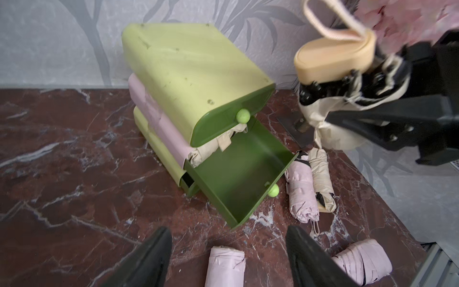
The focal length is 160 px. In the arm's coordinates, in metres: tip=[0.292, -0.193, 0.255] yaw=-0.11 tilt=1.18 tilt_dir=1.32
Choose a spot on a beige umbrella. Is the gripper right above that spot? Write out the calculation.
Beige umbrella: pixel (330, 64)
Going straight down, the gripper lands at: (181, 265)
Offset right in the picture ≈ 0.058 m
Offset up in the picture ≈ 0.099 m
Picture right, in the arm's axes = (cos(yaw), sin(yaw)) = (cos(-0.11), sin(-0.11)) = (0.994, -0.110)
Picture up, in the arm's axes = (-sin(yaw), cos(yaw)) = (0.110, 0.994)
Move = offset right × picture right + offset up × picture up = 0.058 × (0.994, -0.110) + 0.099 × (0.110, 0.994) = (0.069, 0.092) m
Goal = tip + move = (0.292, -0.193) + (0.069, 0.092) = (0.361, -0.101) m
Distance to move = √(0.069² + 0.092²) = 0.115 m
Lined up (within 0.02 m)? 0.115 ≥ 0.02, so no
